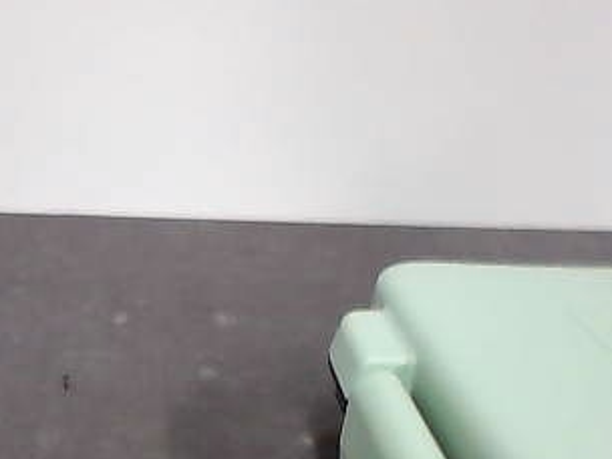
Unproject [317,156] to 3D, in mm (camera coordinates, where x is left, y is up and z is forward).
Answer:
(-8, 59, 747)

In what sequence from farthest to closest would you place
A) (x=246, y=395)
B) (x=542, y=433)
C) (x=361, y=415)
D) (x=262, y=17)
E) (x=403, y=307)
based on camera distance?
(x=262, y=17) > (x=246, y=395) > (x=403, y=307) > (x=361, y=415) > (x=542, y=433)

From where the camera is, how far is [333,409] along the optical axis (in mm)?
464

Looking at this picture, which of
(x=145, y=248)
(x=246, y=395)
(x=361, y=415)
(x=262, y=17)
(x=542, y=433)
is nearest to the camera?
(x=542, y=433)

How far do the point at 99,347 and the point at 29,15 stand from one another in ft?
0.950

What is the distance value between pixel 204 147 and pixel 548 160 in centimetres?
28.7

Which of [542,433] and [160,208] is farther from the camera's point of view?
[160,208]

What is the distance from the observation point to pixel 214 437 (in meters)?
0.426

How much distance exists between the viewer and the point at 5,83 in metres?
0.677

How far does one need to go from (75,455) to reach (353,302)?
250 millimetres

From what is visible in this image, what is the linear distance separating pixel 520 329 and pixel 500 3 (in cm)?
42.7

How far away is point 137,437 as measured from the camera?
1.370ft

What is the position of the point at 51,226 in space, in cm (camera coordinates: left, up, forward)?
(19.3, 0.3, 68.2)

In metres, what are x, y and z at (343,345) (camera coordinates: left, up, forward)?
(-0.015, -0.048, 0.378)

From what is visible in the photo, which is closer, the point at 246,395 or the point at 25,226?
the point at 246,395

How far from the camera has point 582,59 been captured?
76.3 cm

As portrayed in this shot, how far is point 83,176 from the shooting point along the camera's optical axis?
711 millimetres

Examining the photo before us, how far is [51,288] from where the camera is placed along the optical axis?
57.2 centimetres

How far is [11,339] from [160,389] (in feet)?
0.324

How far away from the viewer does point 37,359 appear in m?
0.478

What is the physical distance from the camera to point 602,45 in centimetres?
76.2

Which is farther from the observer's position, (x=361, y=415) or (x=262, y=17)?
(x=262, y=17)

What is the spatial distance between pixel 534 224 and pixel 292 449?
44.2 cm
